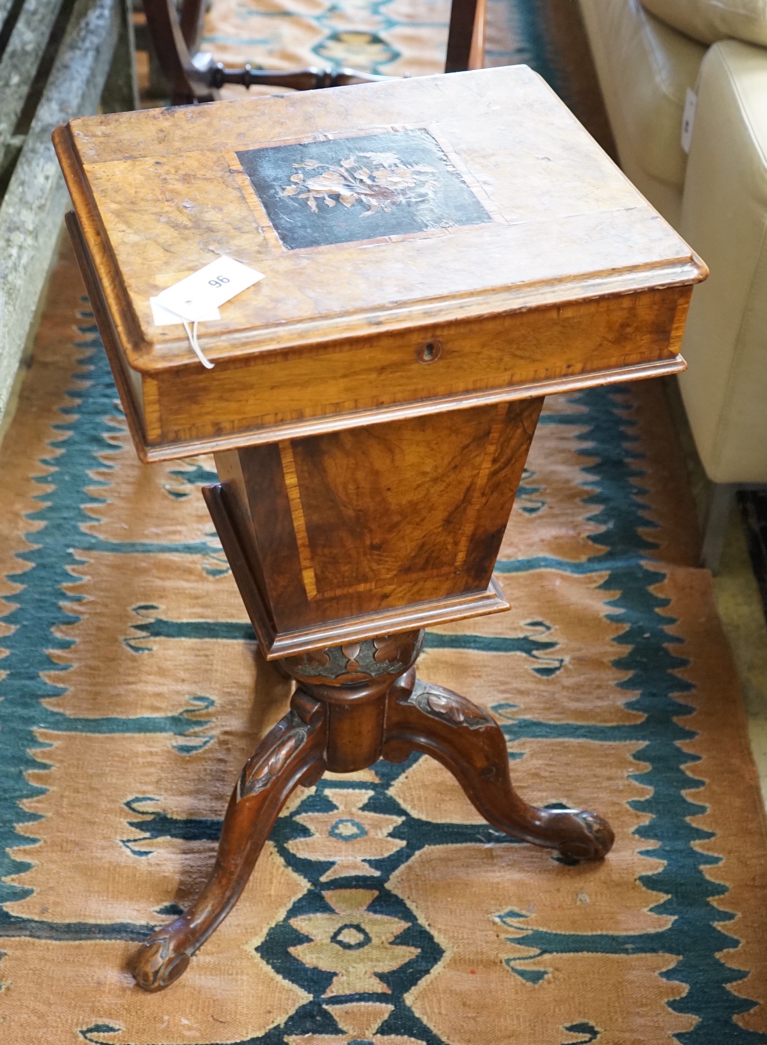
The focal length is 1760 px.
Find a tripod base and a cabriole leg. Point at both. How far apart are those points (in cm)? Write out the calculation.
Tripod base: pixel (356, 745), depth ≈ 154.4 cm
Cabriole leg: pixel (239, 838), depth ≈ 154.3 cm
Gap across the image ≈ 13.1 cm
Depth gap = 154.4 - 154.3 = 0.1 cm
Straight-line distance = √(gap across the image² + depth gap²) = √(13.1² + 0.1²) = 13.1 cm
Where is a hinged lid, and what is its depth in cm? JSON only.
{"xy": [358, 212], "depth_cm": 124.3}
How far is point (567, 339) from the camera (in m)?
1.201
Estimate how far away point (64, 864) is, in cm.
166.7
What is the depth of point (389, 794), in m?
1.754
